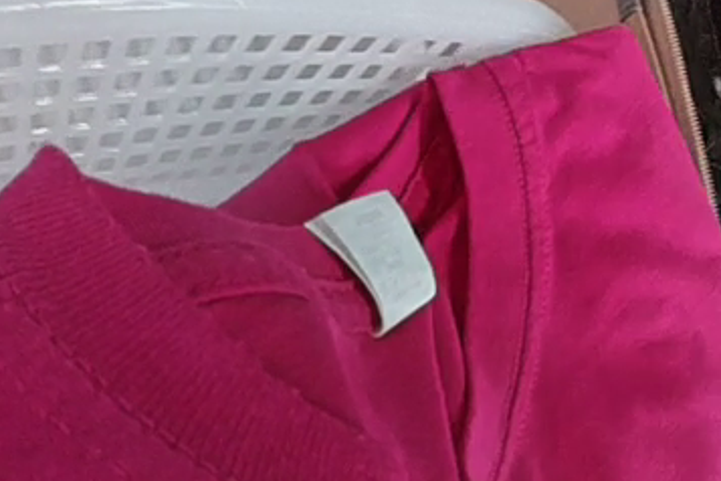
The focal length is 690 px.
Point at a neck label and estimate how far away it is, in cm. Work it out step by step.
Pixel: (374, 255)
Opposite edges: (344, 203), (415, 313)
Span in pixels = sqrt((415 - 344)**2 + (313 - 203)**2) = 131 px
Real span ~ 2.8 cm
Depth = focal length * real span / span in pixels = 690 * 2.8 / 131 = 14.7 cm
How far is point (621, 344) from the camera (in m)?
0.197
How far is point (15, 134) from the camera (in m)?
0.157
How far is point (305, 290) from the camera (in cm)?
10.6
